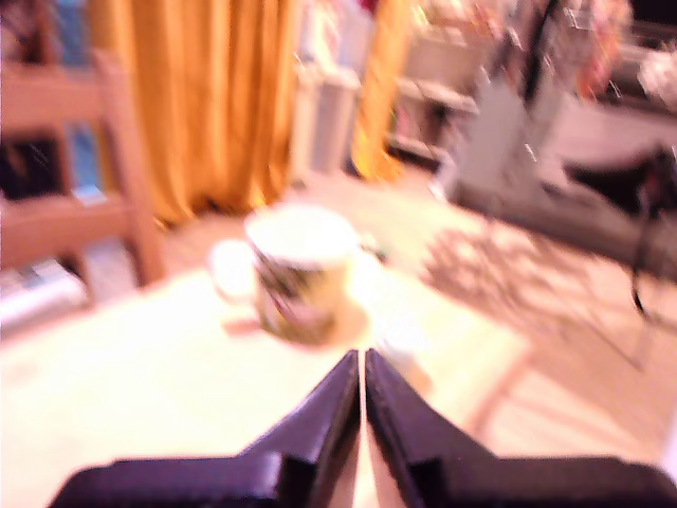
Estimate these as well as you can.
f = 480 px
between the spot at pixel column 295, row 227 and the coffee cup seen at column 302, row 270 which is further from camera The spot at pixel column 295, row 227
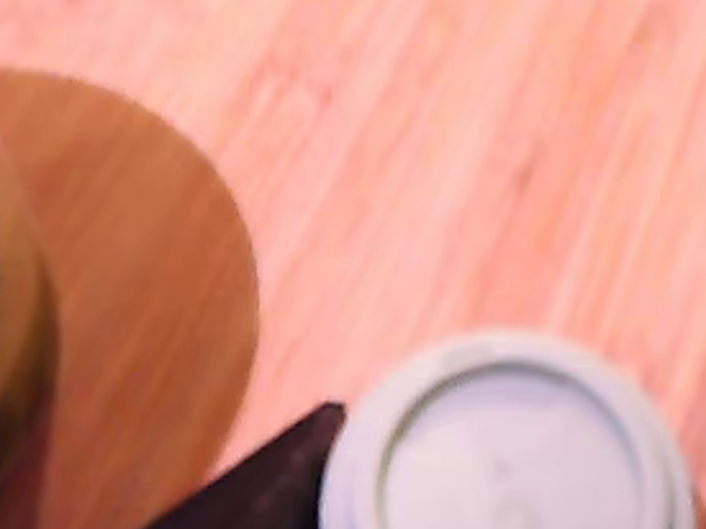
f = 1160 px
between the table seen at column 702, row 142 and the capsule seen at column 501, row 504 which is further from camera The table
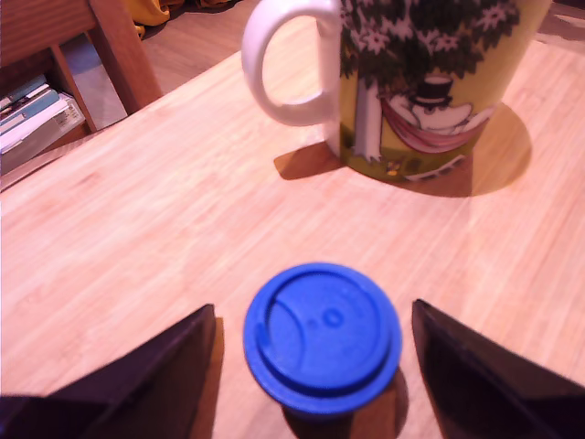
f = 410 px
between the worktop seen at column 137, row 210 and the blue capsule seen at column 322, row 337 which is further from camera The worktop
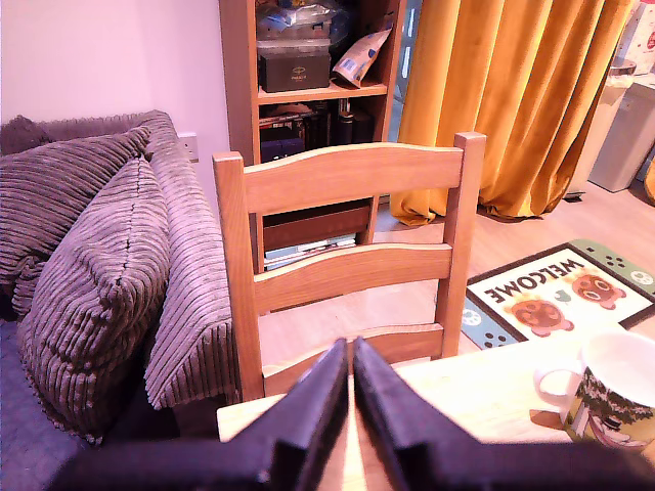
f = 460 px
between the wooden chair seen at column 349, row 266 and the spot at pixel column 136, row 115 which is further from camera The spot at pixel column 136, row 115
